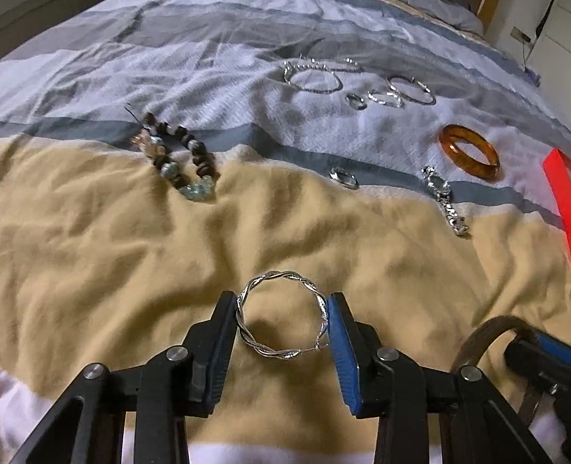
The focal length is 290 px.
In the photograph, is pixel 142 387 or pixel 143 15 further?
pixel 143 15

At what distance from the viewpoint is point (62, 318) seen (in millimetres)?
113

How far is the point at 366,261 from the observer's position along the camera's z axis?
0.151 meters

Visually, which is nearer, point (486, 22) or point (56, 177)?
point (56, 177)

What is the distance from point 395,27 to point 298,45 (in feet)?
1.345

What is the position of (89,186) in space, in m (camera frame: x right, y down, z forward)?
(-0.129, -0.030, 0.155)

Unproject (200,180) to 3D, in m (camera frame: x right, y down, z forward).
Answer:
(-0.053, -0.032, 0.172)

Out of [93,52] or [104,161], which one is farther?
[93,52]

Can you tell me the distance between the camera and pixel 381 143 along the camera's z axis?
22.5 centimetres

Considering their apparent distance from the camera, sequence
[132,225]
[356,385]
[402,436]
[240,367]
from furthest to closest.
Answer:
1. [132,225]
2. [240,367]
3. [356,385]
4. [402,436]

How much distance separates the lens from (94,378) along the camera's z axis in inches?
2.37

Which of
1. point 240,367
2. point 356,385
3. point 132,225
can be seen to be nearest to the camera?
point 356,385

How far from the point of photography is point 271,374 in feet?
0.398

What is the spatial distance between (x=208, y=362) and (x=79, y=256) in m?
0.115

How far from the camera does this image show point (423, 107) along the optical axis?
0.918ft

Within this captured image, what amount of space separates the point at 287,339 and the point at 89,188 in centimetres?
15.4

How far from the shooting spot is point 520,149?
300 millimetres

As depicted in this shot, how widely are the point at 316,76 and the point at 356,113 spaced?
7.7 cm

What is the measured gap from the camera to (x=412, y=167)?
0.219 metres

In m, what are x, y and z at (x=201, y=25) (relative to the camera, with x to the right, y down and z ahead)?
(-0.123, -0.306, 0.330)

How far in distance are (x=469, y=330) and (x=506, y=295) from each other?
1.85 inches

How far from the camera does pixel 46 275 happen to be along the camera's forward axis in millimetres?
122
